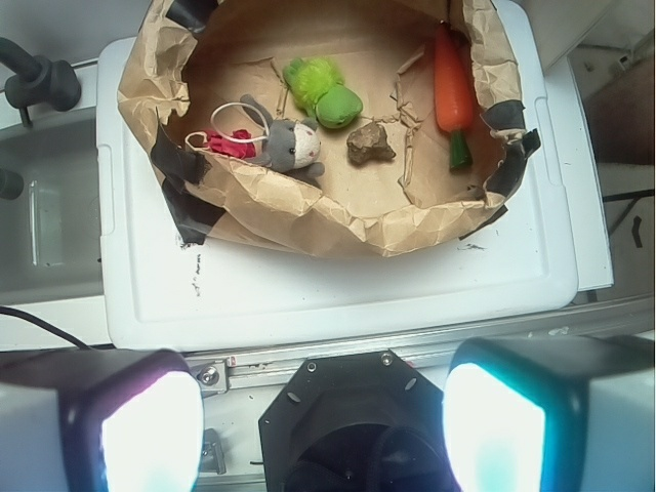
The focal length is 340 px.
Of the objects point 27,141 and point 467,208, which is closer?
point 467,208

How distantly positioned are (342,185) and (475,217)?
132 mm

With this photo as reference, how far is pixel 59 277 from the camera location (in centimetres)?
36.0

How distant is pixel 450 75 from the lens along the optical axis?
0.272 metres

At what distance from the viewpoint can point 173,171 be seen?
19.1 centimetres

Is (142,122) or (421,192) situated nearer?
(142,122)

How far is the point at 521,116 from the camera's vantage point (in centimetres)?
18.4

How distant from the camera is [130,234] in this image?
0.300 metres

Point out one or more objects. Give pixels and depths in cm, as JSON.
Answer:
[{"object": "rock", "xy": [369, 142], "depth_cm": 27.5}, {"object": "crumpled brown paper basin", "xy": [338, 220], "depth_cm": 17.4}, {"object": "paper nest", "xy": [308, 211], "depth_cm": 17.7}, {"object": "green plush", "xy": [325, 92], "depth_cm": 28.1}]

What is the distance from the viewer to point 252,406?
0.286 meters

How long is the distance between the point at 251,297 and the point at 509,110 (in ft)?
0.753

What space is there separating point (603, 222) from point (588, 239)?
0.072 feet

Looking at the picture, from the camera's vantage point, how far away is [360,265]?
28.8 cm

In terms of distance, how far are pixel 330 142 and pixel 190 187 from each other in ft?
0.477

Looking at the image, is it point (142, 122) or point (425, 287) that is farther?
point (425, 287)

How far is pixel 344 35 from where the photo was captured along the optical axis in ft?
0.981

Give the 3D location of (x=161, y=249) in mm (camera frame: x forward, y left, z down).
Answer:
(298, 134, -1)

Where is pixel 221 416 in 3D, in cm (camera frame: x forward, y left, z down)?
(28.7, 7.8, 14.3)
